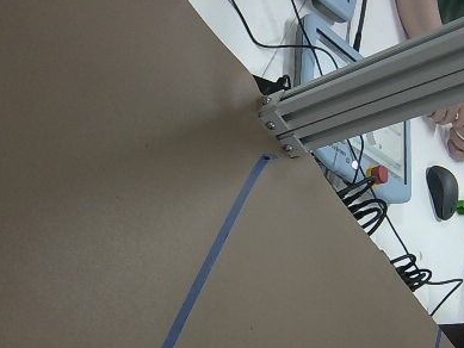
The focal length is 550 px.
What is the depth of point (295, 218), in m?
0.585
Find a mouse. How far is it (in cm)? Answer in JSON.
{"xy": [441, 180], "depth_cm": 106.8}
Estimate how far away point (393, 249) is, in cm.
91.9
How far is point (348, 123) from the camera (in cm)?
53.0
